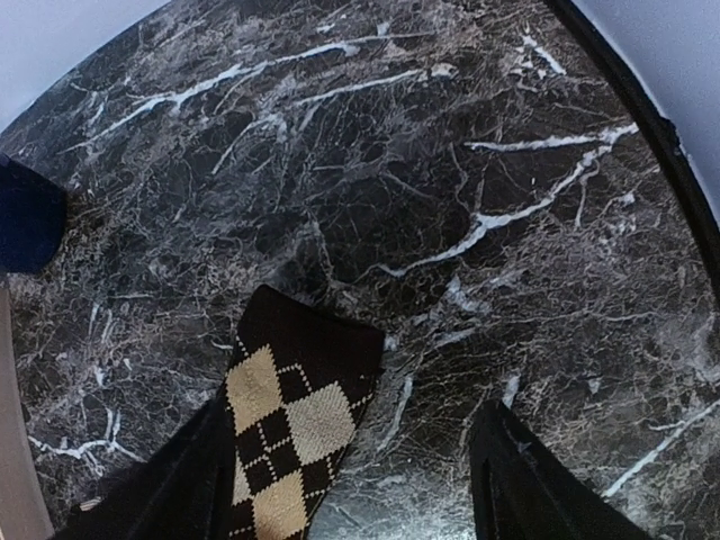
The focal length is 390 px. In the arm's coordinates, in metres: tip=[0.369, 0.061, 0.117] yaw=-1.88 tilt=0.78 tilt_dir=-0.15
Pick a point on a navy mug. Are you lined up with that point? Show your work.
Navy mug: pixel (34, 205)
Going straight down, the gripper lands at: (390, 366)
Gap right in the picture ≈ -0.256 m
Gap up in the picture ≈ 0.101 m
Picture right, in the arm's axes = (cos(yaw), sin(yaw)) = (cos(-1.88), sin(-1.88)) = (-0.304, -0.953)
Picture up, in the arm's axes = (-sin(yaw), cos(yaw)) = (0.953, -0.304)
Move = gap right × picture right + gap up × picture up = -0.256 × (-0.304, -0.953) + 0.101 × (0.953, -0.304) = (0.174, 0.213) m
Target = tip + move = (0.369, 0.061) + (0.174, 0.213) = (0.543, 0.274) m
Distance to move = √(0.174² + 0.213²) = 0.275 m
Lined up (within 0.02 m)? 0.275 ≥ 0.02, so no
